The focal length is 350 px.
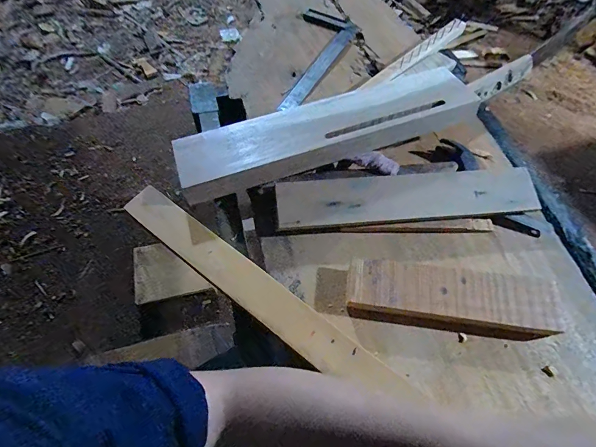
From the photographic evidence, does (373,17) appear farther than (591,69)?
No

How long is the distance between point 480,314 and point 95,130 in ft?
5.620

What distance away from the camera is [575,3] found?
2.045 meters

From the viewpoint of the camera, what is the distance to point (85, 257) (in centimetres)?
126.4

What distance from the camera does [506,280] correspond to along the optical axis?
44.1 centimetres

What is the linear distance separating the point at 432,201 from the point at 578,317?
227 millimetres

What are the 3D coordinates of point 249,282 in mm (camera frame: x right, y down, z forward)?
(-57, 69, 417)

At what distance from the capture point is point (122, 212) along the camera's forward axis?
1.310 m

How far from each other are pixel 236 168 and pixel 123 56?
5.886 ft

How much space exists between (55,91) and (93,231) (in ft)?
2.911

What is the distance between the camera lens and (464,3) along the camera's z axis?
7.019 ft

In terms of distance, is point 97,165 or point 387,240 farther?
point 97,165

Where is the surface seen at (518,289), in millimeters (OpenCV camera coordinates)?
(271, 81, 433)

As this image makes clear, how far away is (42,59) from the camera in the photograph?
5.636 ft

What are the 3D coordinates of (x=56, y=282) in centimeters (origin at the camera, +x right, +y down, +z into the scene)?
(-83.0, 20.5, 121.5)

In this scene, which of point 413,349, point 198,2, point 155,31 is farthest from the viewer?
point 198,2

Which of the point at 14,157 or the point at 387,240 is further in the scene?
the point at 14,157

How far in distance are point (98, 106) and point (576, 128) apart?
221.8cm

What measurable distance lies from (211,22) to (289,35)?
154.2 cm

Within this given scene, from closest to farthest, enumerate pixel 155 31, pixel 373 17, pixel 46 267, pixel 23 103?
pixel 373 17 → pixel 46 267 → pixel 23 103 → pixel 155 31

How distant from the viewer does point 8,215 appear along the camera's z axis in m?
1.286

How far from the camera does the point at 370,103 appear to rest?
530mm

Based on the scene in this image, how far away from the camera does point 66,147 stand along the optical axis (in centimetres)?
143.6
